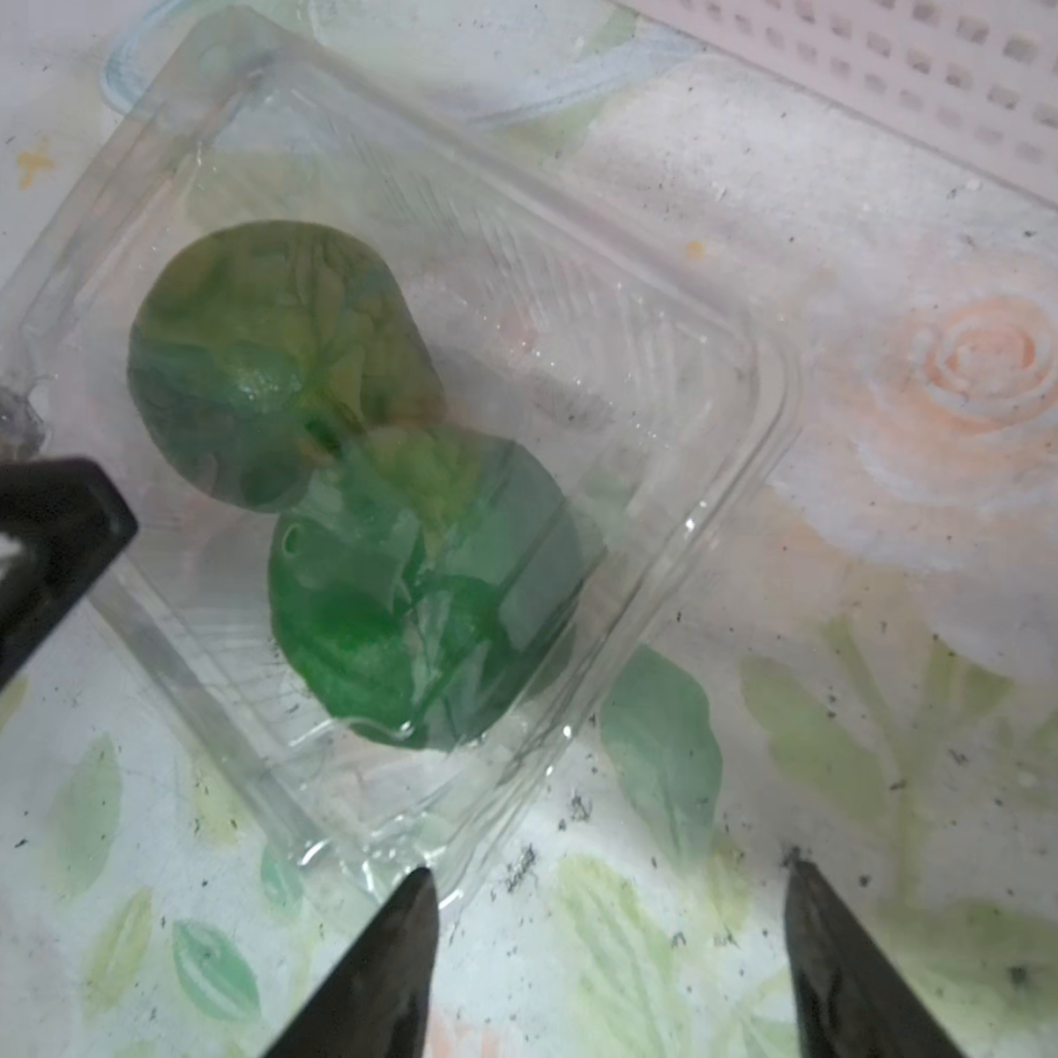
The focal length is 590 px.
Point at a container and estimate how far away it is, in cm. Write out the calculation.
Location: (595, 358)
Endpoints: (160, 687), (532, 173)
Size in the image = √((532 − 160)² + (687 − 173)²) = 634 px
Physical size ≈ 20.0 cm
Distance from the camera = focal length × physical size ÷ size in the image = 590 × 20.0 ÷ 634 = 18.6 cm
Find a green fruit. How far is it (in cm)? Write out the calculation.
Location: (278, 354)
Endpoints: (147, 428), (397, 284)
Size in the image = √((397 − 147)² + (428 − 284)²) = 289 px
Physical size ≈ 7.1 cm
Distance from the camera = focal length × physical size ÷ size in the image = 590 × 7.1 ÷ 289 = 14.5 cm
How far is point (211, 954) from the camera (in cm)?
17.4
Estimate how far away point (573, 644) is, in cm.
16.8
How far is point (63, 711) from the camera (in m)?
0.20
